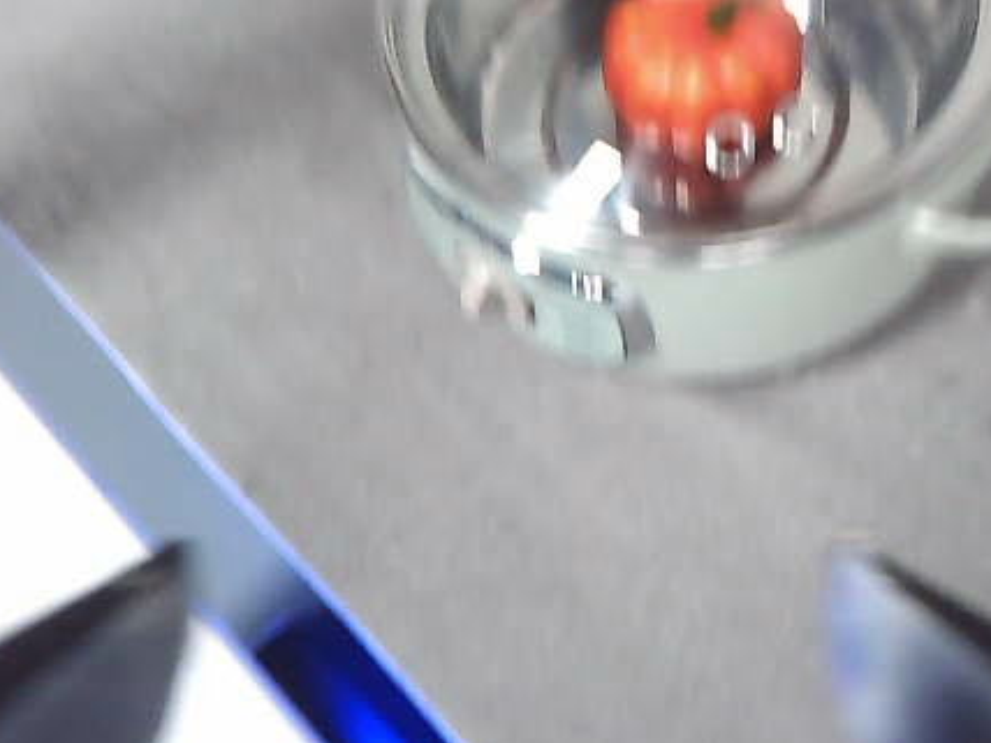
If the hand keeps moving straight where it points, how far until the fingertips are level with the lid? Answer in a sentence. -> The approach depth from the fingertips to the lid is about 321 mm.
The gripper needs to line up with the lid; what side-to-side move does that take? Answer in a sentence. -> Seen from the wrist camera, the lid is offset from the fingertips by 69 mm to the right.
